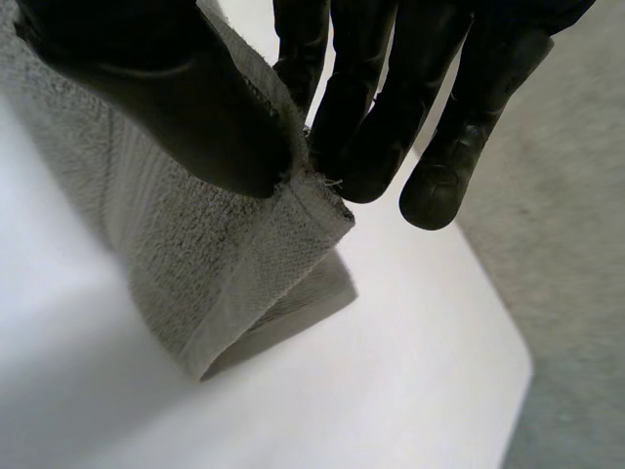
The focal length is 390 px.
- range offset pixel [478, 432] behind pixel [437, 451]: 65 millimeters
- pixel [512, 364] observed depth: 587 millimeters
- pixel [381, 423] / pixel [393, 285] distance: 165 millimeters
- farther item, pixel [393, 285] vs pixel [381, 423]: Pixel [393, 285]
- point-to-point distance pixel [512, 364]–pixel [437, 451]: 273 millimeters
- pixel [600, 286] z distance from camera: 580 millimeters
- depth of pixel [601, 413]: 613 millimeters
